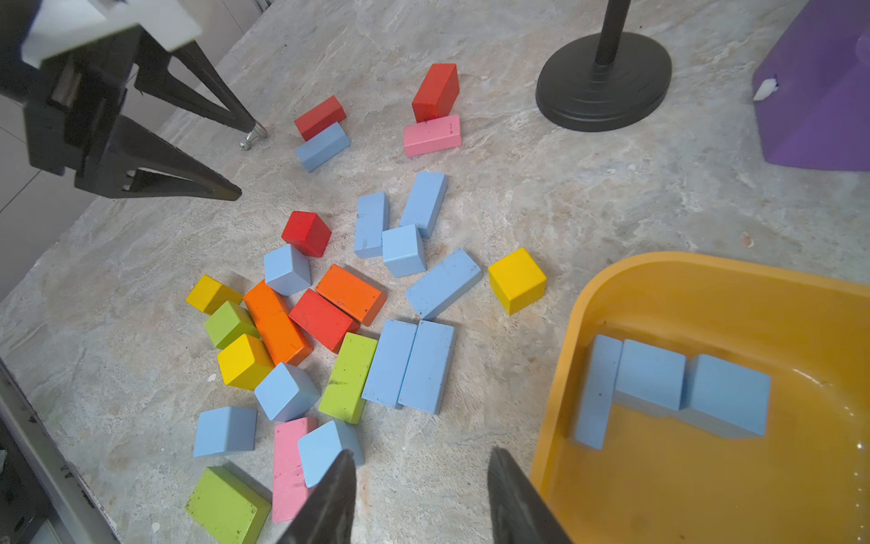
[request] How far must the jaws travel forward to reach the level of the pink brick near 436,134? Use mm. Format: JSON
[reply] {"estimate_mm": 294}
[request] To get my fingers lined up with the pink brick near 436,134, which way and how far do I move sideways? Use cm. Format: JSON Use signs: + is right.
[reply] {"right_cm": 1.2}
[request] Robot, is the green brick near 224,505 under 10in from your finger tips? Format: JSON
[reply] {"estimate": true}
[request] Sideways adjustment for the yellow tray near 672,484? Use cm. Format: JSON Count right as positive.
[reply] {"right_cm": 14.1}
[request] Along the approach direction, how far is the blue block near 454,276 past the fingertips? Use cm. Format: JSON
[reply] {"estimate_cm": 16.3}
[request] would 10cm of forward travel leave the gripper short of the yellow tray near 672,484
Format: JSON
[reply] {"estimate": false}
